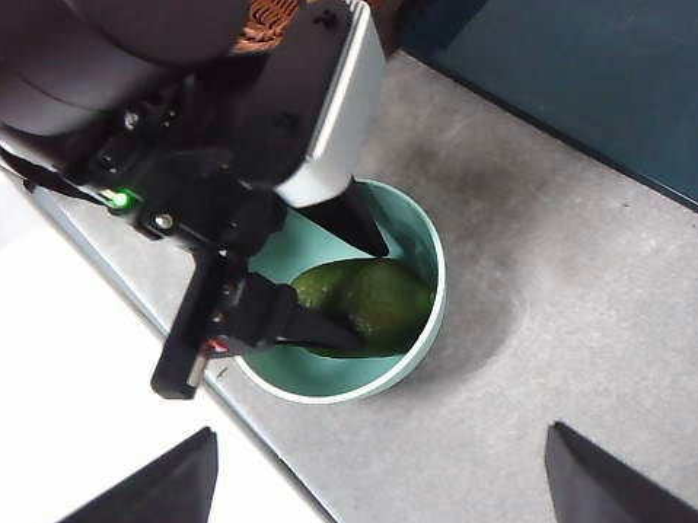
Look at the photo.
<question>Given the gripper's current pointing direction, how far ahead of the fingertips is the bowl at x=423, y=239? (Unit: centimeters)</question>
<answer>The bowl at x=423, y=239: 21.6 centimeters.</answer>
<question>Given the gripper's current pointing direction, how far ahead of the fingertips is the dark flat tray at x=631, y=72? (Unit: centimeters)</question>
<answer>The dark flat tray at x=631, y=72: 28.7 centimeters.</answer>
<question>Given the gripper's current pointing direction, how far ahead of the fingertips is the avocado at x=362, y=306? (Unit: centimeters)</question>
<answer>The avocado at x=362, y=306: 19.2 centimeters.</answer>
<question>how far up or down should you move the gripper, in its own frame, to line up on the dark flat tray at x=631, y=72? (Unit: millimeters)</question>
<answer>The gripper should go 51 millimeters up.</answer>
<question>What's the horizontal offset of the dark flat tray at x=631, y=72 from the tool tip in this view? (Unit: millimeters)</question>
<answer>Something like 141 millimeters right.</answer>
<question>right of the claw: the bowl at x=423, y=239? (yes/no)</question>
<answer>Yes</answer>
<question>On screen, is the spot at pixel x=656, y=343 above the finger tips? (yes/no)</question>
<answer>Yes.</answer>
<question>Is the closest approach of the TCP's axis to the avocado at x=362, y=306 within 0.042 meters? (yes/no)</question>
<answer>No</answer>
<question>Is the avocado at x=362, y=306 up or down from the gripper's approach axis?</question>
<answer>You'd move down.</answer>
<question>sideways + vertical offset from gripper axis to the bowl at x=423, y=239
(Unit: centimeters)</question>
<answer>Move the gripper 2.1 centimeters right and 2.6 centimeters down.</answer>
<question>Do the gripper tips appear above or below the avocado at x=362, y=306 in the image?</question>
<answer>In the image, the gripper tips are below the avocado at x=362, y=306.</answer>
